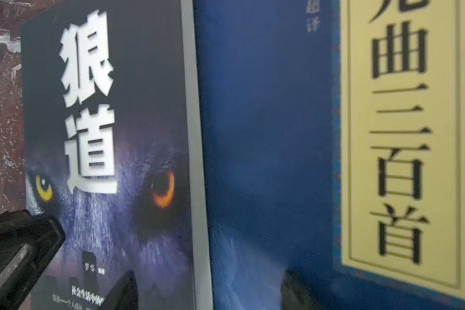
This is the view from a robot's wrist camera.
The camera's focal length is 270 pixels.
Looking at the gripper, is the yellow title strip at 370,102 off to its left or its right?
Hmm, right.
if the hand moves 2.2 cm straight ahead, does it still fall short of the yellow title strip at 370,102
no
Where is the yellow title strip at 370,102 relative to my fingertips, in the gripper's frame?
Move the gripper 4.6 cm right, 6.0 cm up and 1.0 cm forward.
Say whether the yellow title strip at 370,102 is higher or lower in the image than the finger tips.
The yellow title strip at 370,102 is higher in the image.
